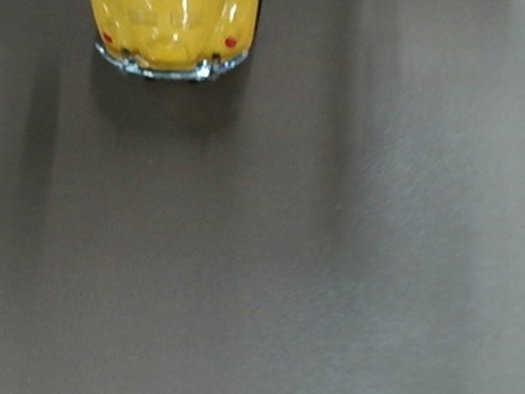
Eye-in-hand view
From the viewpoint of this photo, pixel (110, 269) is 6.0 inches away.
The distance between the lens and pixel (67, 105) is 6.1 inches.
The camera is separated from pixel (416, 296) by 5.9 inches.
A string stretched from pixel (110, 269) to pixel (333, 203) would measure 2.4 inches.
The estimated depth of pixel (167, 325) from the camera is 5.9 inches.
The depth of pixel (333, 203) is 6.0 inches.
